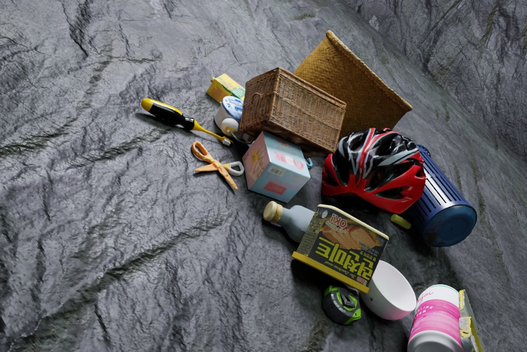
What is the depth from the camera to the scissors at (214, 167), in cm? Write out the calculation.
Edge pixels: (191, 147), (242, 173)
Actual size parallel to the image plane ≈ 10.6 cm
Size in the image = √((242 − 191)² + (173 − 147)²) = 57 px
Focal length ≈ 480 px
Distance = focal length × actual size ÷ size in the image = 480 × 10.6 ÷ 57 = 89.3 cm
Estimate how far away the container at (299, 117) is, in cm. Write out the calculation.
Edge pixels: (244, 94), (340, 131)
Actual size parallel to the image plane ≈ 20.7 cm
Size in the image = √((340 − 244)² + (131 − 94)²) = 103 px
Distance = focal length × actual size ÷ size in the image = 480 × 20.7 ÷ 103 = 96.5 cm
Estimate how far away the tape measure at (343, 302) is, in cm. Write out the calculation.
Edge pixels: (321, 305), (360, 305)
Actual size parallel to the image plane ≈ 6.1 cm
Size in the image = 360 − 321 = 39 px
Distance = focal length × actual size ÷ size in the image = 480 × 6.1 ÷ 39 = 75.1 cm
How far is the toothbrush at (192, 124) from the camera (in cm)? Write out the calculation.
Edge pixels: (141, 103), (231, 141)
Actual size parallel to the image plane ≈ 18.6 cm
Size in the image = √((231 − 141)² + (141 − 103)²) = 98 px
Distance = focal length × actual size ÷ size in the image = 480 × 18.6 ÷ 98 = 91.1 cm
